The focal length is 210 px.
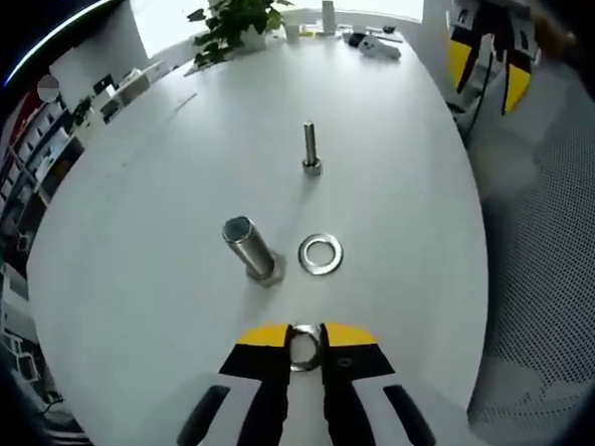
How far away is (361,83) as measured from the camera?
1.115 feet

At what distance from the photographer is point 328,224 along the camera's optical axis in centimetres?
18.4

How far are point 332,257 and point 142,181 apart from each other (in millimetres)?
300

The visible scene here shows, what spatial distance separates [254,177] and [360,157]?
0.119 meters

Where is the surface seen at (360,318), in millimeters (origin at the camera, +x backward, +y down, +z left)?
(-139, 70, -46)

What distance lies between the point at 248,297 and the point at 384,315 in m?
0.105

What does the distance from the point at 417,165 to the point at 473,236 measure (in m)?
0.103

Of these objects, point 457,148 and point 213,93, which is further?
point 213,93

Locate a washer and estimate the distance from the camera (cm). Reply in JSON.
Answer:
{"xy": [305, 348], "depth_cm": 13.3}

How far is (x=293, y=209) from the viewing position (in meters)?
0.196

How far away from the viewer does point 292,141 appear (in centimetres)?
25.2

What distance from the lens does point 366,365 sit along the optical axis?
73 millimetres

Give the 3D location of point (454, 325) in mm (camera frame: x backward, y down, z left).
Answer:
(-121, 83, -127)

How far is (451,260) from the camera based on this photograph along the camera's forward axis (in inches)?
5.92

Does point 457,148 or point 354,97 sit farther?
point 354,97

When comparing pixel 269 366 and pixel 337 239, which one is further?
pixel 337 239

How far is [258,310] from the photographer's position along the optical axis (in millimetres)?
151

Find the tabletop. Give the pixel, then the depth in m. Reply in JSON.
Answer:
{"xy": [169, 246], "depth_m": 0.191}

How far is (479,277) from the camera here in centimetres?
13.6
